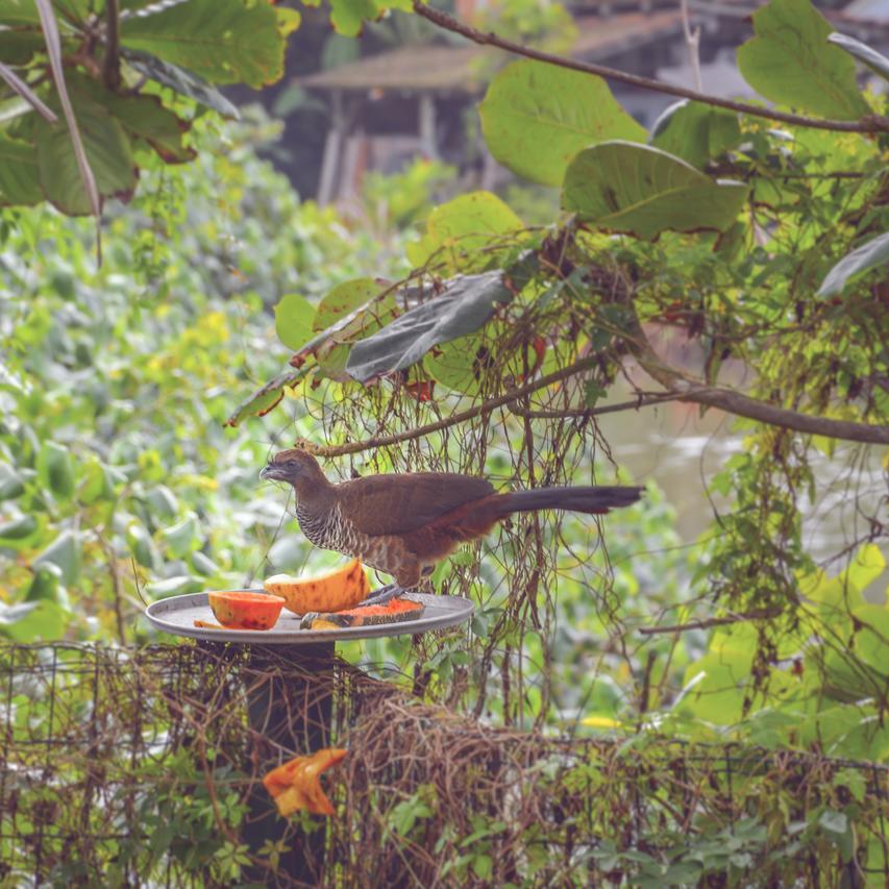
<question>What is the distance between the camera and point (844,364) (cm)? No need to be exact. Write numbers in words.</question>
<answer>three hundred thirty-one centimetres</answer>
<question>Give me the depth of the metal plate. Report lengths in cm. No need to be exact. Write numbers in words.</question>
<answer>two hundred fifty-four centimetres</answer>
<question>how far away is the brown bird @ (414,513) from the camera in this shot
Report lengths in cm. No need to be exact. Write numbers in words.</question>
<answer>two hundred forty-six centimetres</answer>
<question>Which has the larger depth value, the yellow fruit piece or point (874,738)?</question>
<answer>point (874,738)</answer>
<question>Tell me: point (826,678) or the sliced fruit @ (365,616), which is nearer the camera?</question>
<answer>the sliced fruit @ (365,616)</answer>
